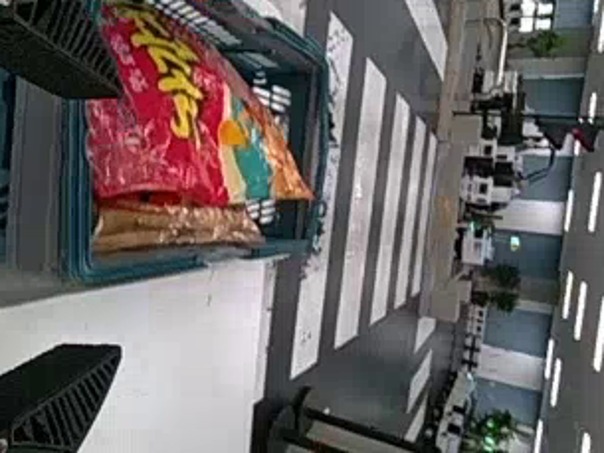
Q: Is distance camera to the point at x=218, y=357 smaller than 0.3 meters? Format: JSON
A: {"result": false}
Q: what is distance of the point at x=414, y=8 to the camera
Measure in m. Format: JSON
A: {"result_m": 4.25}
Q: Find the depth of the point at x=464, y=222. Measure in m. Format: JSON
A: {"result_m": 8.81}
